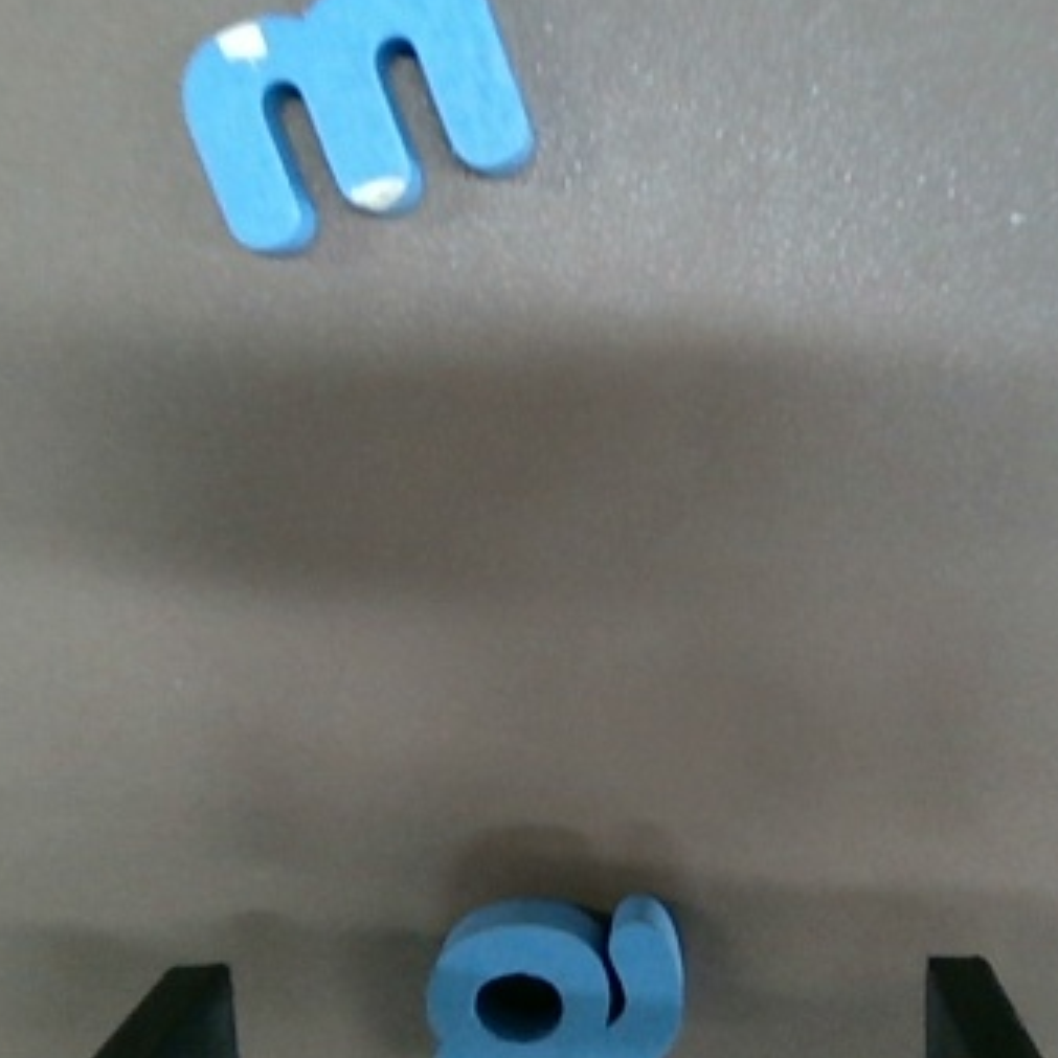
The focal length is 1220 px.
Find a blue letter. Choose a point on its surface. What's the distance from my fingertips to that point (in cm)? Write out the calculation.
Where the fingertips would meet: at (580, 987), depth: about 16.4 cm
Blue letter: at (328, 54), depth: about 13.3 cm
Ahead = object depth - fingertip depth = 13.3 - 16.4 = -3.1 cm
Right of the fingertips: about -2.6 cm
Down from the fingertips: about -11.4 cm
Distance = sqrt(ahead^2 + right^2 + down^2) = sqrt((-3.1)^2 + (-2.6)^2 + (-11.4)^2) = 12.1 cm
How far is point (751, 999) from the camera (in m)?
0.16
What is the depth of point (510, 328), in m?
0.15
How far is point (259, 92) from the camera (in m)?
0.13
